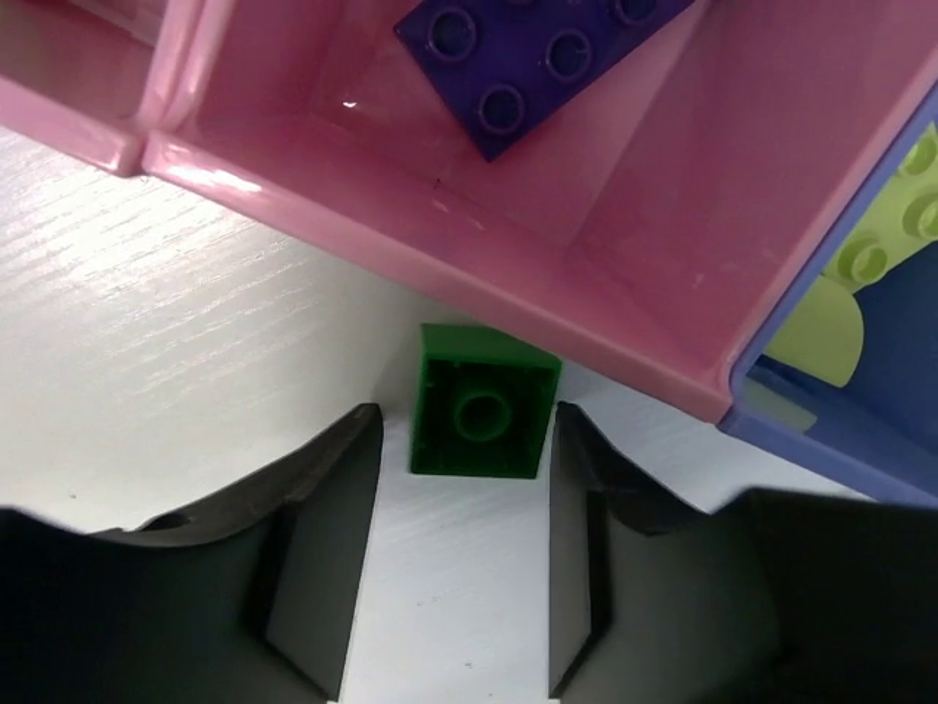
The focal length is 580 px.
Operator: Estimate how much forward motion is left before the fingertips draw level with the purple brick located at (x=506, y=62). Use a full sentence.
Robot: The approach depth from the fingertips to the purple brick located at (x=506, y=62) is about 36 millimetres.
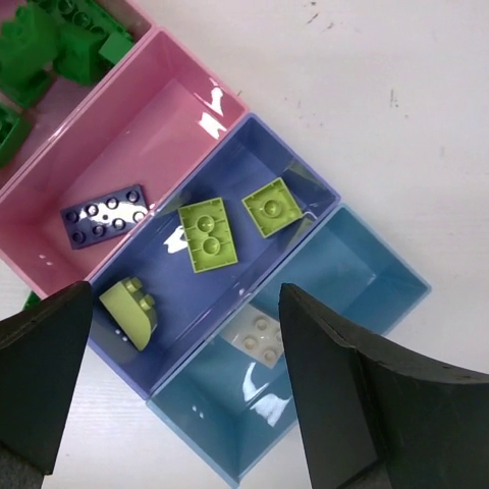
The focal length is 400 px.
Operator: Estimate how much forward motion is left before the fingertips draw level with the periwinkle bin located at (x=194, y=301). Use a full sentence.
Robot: The approach depth from the fingertips to the periwinkle bin located at (x=194, y=301) is about 78 millimetres.
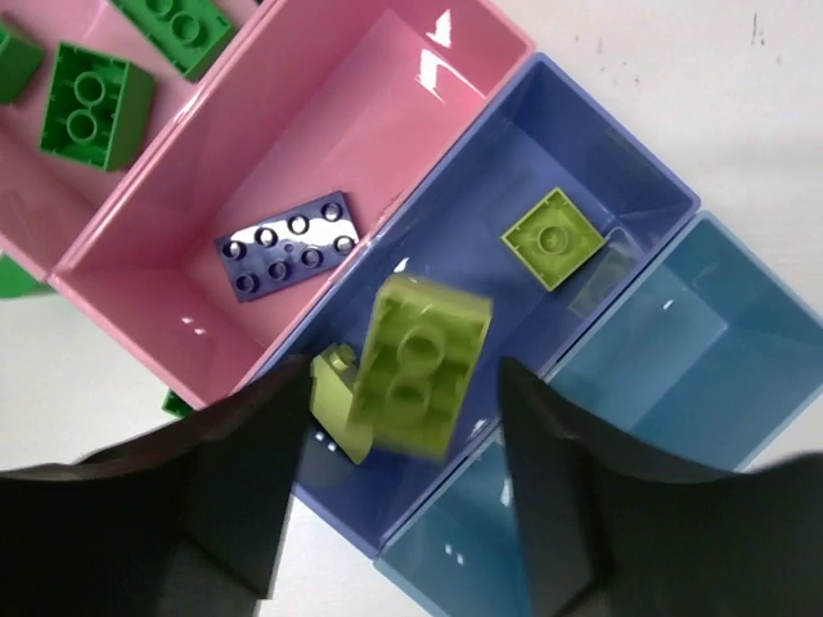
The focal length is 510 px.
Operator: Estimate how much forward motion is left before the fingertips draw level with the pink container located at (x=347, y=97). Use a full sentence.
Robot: The approach depth from the fingertips to the pink container located at (x=347, y=97) is about 137 millimetres.
